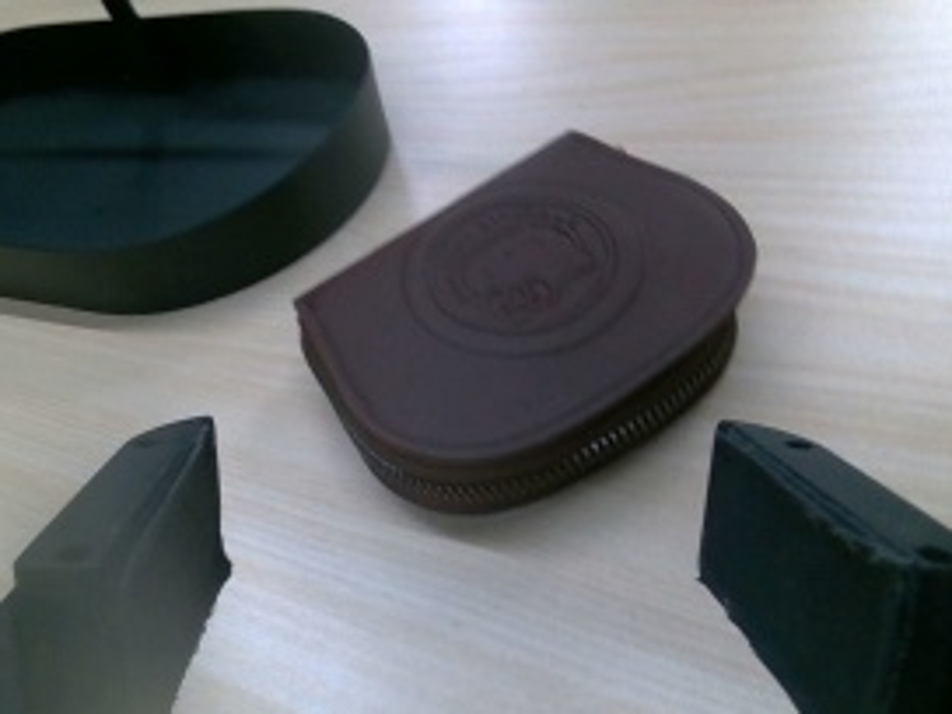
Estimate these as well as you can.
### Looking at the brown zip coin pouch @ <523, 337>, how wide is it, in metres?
0.109 metres

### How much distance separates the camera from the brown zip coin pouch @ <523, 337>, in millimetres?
178 millimetres

